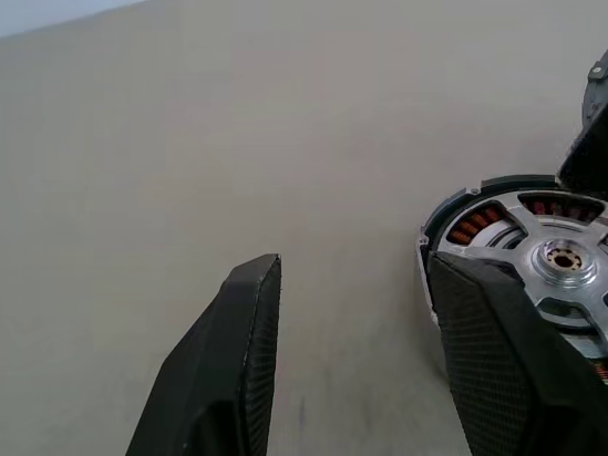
(1) Determine whether the point at (441, 308) is positioned at a distance of less than 0.05 meters from the camera.
Solution: Nope.
(2) camera to the point at (467, 426) distance pls
Solution: 0.08 meters.
(3) Depth of the point at (482, 317) from the viewer?
Solution: 0.07 meters.
(4) the point at (276, 315) further than 0.038 meters from cam
Solution: Yep.
(5) what is distance of the point at (513, 346) to the camera
Solution: 0.06 meters.
(6) depth of the point at (447, 204)
Solution: 0.18 meters.
